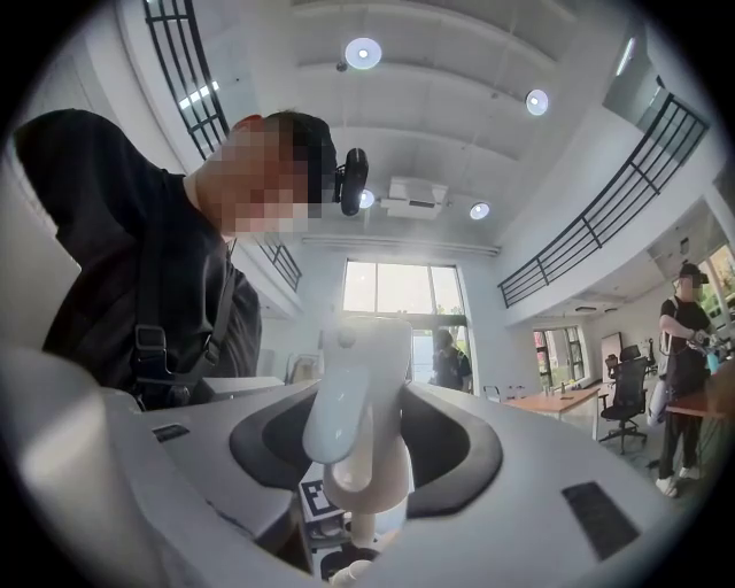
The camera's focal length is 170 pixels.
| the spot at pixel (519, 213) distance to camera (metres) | 4.01 |
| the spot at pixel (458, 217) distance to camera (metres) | 5.30 |
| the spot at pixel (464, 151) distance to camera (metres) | 3.46 |
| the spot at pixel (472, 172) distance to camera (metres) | 3.90 |
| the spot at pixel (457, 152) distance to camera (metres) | 3.53 |
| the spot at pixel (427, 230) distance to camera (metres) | 5.59 |
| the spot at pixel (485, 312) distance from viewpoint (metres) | 4.79 |
